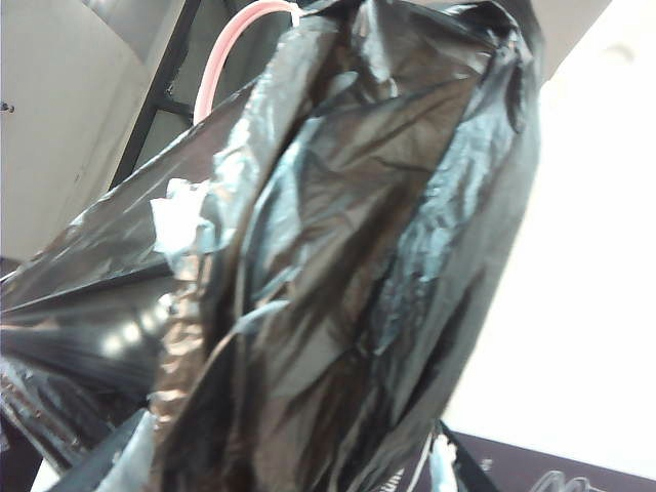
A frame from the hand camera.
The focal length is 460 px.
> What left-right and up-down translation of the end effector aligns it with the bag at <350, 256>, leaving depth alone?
1.2 cm to the right; 1.5 cm up
